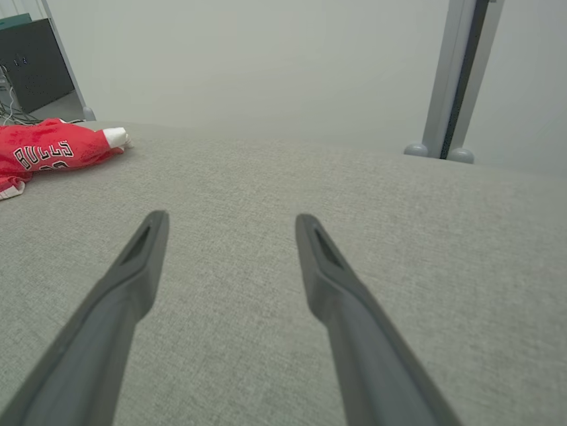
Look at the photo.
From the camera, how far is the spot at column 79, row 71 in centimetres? Looks like 88.3cm.
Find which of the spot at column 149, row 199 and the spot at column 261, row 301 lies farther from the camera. My answer is the spot at column 149, row 199.
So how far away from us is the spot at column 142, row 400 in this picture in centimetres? Roughly 15.5cm.
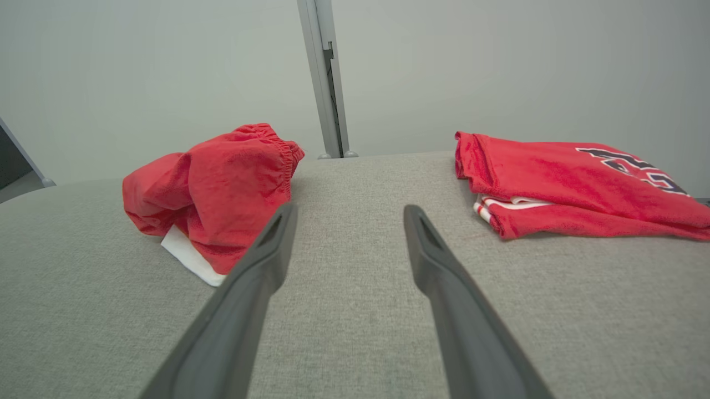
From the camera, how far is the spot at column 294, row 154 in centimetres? Looks like 29.5cm.
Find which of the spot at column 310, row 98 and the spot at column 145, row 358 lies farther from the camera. My answer is the spot at column 310, row 98.
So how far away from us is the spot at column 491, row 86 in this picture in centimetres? Roughly 59.6cm.
